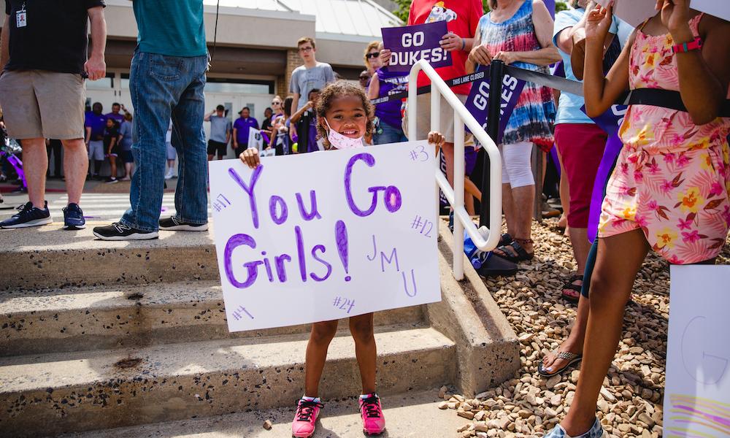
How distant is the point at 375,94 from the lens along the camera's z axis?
16.8 feet

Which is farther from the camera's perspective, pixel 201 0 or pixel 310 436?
pixel 201 0

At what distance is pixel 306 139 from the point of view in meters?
6.73

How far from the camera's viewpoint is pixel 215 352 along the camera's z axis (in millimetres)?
2619

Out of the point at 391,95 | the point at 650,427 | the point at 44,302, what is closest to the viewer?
the point at 650,427

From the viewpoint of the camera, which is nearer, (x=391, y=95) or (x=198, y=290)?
(x=198, y=290)

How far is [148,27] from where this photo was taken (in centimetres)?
330

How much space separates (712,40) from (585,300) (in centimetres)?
113

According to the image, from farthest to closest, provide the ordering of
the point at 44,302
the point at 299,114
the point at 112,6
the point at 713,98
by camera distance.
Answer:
the point at 112,6
the point at 299,114
the point at 44,302
the point at 713,98

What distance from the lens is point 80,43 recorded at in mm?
3564

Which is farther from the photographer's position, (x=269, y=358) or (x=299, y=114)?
(x=299, y=114)

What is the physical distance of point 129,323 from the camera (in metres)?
2.69

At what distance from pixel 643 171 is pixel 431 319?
1.50m

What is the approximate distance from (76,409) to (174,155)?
11.5 m

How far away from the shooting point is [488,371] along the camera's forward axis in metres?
2.55

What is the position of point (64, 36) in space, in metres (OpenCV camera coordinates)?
(-1.91, -1.16, 3.45)

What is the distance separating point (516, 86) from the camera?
10.7 feet

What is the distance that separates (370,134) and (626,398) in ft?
5.50

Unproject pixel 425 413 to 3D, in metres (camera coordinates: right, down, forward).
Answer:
(0.27, 0.88, 2.46)

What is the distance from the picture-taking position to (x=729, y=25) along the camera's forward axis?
5.28ft

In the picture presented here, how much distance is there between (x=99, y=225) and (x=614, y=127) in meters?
2.99

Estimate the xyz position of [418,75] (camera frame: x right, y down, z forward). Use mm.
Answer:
(402, -1074, 4074)

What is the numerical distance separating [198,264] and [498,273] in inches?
69.5
